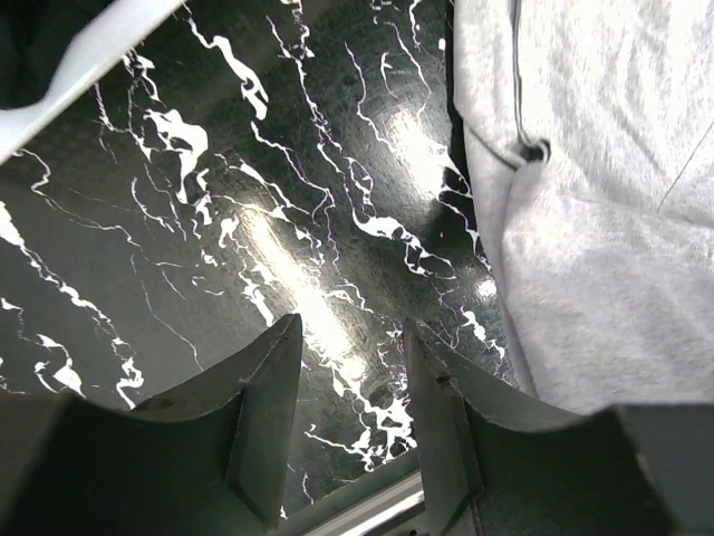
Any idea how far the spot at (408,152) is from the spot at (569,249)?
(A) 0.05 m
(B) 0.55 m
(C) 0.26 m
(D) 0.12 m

(D)

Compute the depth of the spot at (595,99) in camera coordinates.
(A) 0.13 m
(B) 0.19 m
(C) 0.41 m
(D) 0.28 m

(D)

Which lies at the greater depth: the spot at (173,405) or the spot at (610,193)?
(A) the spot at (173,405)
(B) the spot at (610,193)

(B)

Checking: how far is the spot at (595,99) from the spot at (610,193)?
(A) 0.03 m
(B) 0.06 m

(B)

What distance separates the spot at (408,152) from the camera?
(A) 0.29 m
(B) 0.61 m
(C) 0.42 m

(A)

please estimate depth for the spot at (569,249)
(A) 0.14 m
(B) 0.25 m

(B)

